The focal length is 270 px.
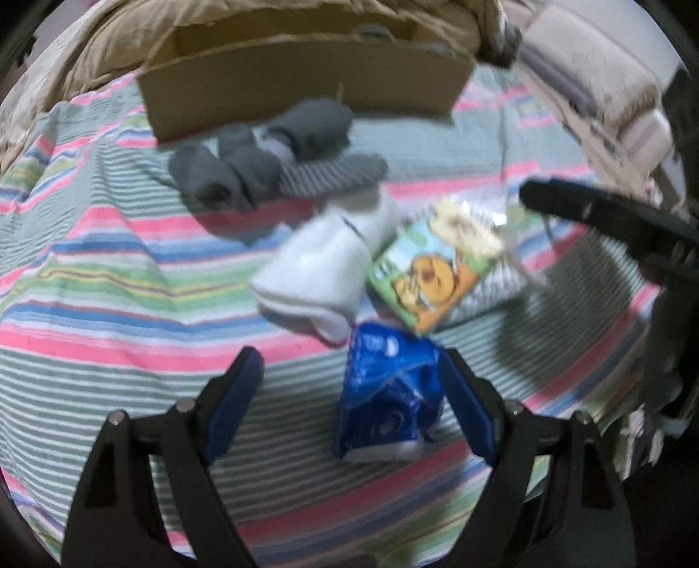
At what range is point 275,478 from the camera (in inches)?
3.96

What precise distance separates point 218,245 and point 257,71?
11.6 centimetres

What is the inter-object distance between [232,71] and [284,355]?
17.4 centimetres

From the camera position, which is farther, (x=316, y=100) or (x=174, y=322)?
(x=316, y=100)

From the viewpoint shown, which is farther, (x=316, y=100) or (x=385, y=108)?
(x=385, y=108)

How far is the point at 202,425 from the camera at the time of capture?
0.063 meters

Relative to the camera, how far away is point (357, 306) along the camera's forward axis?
5.16 inches

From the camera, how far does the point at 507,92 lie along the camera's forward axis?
297 mm

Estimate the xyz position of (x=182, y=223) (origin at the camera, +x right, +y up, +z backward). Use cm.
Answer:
(-9.7, 3.5, -13.4)

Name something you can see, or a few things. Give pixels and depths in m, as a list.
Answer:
- blue packet (389, 398): 0.121 m

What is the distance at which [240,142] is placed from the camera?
0.129m

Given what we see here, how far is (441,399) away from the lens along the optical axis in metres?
0.131

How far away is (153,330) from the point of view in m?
0.104

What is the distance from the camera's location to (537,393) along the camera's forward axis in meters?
0.139

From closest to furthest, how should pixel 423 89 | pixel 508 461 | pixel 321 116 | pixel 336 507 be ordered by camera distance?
pixel 508 461, pixel 336 507, pixel 321 116, pixel 423 89

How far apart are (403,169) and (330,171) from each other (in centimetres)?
7.2

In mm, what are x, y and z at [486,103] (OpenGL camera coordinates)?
(157, 203, -222)

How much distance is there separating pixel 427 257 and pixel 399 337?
0.044 meters
